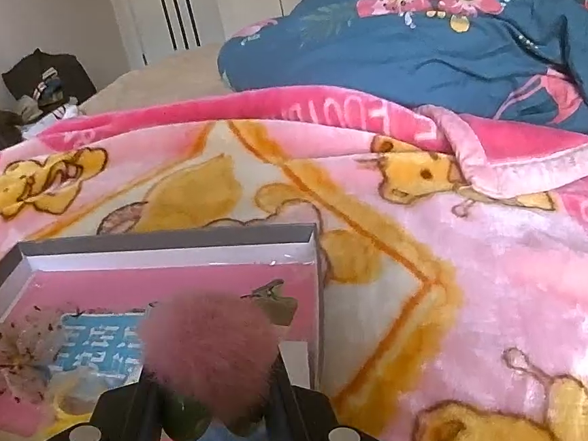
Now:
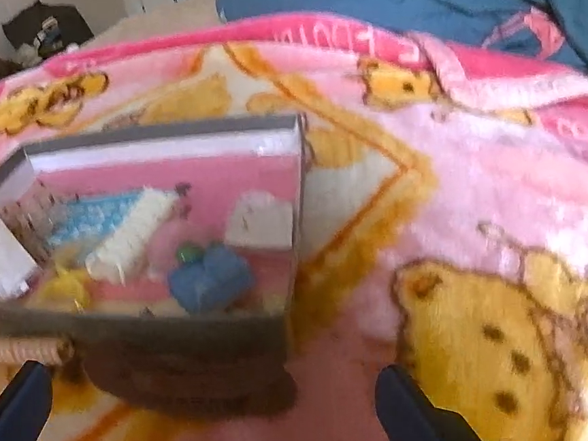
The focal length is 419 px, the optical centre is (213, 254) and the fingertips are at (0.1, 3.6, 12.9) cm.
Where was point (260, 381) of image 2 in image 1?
out of view
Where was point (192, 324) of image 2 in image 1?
out of view
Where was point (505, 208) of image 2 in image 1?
[530, 327]
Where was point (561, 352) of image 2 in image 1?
out of view
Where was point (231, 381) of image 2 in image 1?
out of view
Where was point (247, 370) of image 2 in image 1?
out of view
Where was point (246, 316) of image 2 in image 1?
out of view
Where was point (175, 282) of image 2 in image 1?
out of view
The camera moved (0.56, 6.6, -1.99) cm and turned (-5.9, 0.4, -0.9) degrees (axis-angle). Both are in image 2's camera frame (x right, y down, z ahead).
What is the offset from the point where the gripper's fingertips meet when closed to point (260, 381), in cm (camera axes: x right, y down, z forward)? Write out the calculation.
Same point in image 1: out of view, so can't triangulate
Depth by eye ≈ 19.3 cm
Right of the camera ≈ 2.3 cm
Down from the camera ≈ 6.1 cm
From the fingertips = (right, down, depth) − fingertips = (2.3, 6.1, 19.3) − (0.1, 3.6, 12.9) = (2.2, 2.5, 6.4) cm
Between the fingers? no
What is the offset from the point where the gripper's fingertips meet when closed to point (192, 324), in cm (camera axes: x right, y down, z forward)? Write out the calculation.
Same point in image 1: out of view, so can't triangulate
Depth by eye ≈ 20.0 cm
Right of the camera = (x − centre x) × depth ÷ focal length = (192 − 213) × 20.0 ÷ 419 = -1.0 cm
Down from the camera = (y − centre y) × depth ÷ focal length = (324 − 254) × 20.0 ÷ 419 = 3.3 cm
From the fingertips = (right, down, depth) − fingertips = (-1.0, 3.3, 20.0) − (0.1, 3.6, 12.9) = (-1.1, -0.3, 7.1) cm
Between the fingers? no
